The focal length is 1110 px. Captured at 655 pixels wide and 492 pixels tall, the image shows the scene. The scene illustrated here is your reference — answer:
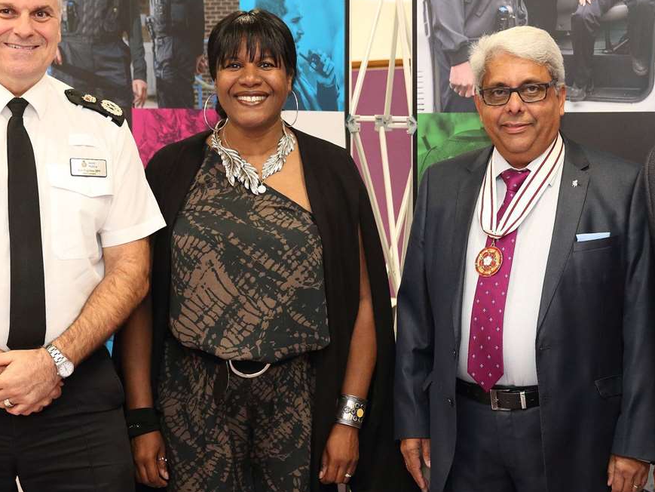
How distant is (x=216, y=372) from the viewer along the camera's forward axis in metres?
2.74

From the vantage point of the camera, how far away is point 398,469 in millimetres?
2960

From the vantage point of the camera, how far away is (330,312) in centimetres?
283

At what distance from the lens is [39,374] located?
2552 millimetres

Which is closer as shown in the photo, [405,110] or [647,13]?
[647,13]

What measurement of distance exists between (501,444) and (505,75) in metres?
0.88

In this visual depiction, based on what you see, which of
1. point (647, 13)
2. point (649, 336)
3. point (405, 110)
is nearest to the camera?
point (649, 336)

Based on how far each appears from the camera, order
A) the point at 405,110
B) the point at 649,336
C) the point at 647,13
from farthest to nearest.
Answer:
the point at 405,110 → the point at 647,13 → the point at 649,336

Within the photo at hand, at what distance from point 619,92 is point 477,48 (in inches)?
23.0

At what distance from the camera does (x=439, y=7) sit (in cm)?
315

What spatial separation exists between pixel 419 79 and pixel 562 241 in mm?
804

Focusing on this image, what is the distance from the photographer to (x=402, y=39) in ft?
11.0

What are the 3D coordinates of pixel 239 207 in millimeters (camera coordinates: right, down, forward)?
(-218, -96, 2797)

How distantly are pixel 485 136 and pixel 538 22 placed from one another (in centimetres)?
35

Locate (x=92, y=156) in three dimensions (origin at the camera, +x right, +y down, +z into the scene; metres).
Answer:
(-0.57, -0.21, 2.74)

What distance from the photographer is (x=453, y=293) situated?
2694 millimetres

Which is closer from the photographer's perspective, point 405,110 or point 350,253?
point 350,253

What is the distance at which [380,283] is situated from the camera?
2932 millimetres

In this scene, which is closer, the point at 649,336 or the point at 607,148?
the point at 649,336

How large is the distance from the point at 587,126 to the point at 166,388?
1.38m

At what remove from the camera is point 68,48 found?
357 cm

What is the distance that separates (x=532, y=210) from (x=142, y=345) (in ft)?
3.42

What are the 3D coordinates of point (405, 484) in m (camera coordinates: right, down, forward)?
(0.21, 0.64, 2.96)
